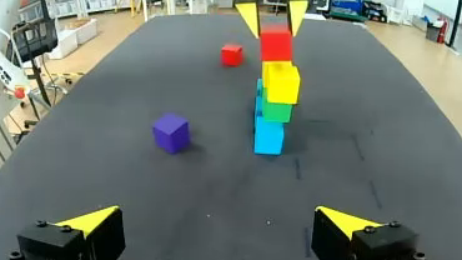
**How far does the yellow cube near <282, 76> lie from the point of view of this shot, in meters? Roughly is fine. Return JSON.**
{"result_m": 0.26}

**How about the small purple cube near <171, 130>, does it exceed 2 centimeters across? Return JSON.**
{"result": true}

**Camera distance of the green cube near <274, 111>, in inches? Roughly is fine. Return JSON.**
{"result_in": 11}

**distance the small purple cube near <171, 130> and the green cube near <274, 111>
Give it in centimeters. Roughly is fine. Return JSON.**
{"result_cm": 11}

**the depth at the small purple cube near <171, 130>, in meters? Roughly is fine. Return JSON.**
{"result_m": 0.28}

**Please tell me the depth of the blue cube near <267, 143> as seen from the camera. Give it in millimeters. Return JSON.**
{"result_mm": 287}

